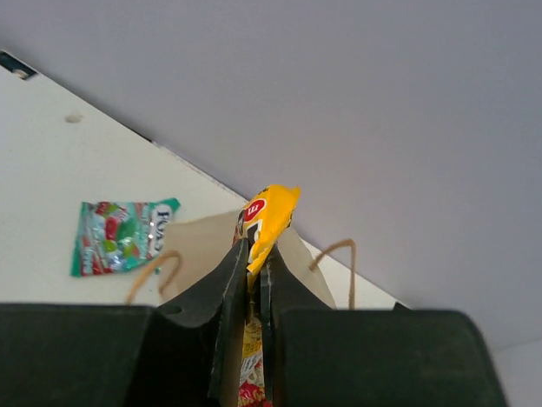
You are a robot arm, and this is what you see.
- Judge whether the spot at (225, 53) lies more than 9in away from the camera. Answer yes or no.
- Yes.
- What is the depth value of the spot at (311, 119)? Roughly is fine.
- 18in.
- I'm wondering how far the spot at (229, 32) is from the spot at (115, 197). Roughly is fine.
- 14in.
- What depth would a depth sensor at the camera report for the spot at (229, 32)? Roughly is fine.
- 17in.
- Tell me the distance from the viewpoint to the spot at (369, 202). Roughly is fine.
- 20in.
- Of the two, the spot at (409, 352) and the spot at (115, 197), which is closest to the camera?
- The spot at (409, 352).
